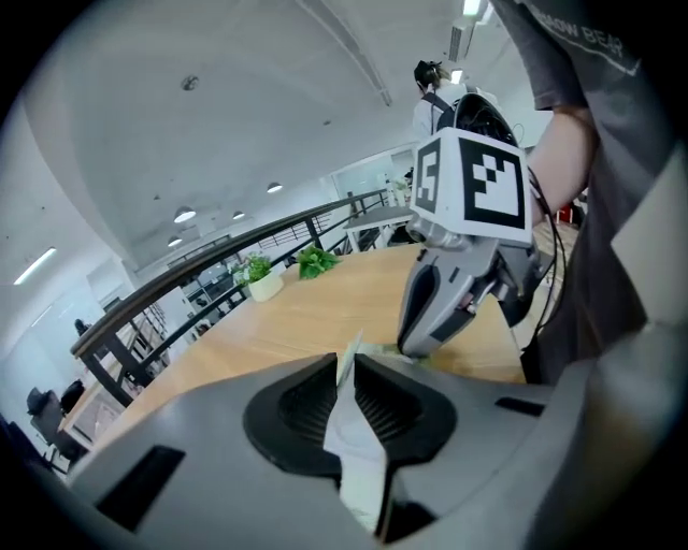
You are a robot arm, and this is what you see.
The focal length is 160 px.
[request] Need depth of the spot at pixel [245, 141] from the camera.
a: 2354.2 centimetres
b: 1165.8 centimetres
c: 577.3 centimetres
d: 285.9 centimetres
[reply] d
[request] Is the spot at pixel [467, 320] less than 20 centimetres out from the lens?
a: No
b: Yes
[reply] b
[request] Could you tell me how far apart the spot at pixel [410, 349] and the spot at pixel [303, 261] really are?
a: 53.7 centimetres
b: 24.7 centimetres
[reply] a
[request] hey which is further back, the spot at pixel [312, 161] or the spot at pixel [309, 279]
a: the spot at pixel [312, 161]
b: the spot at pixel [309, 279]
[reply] a
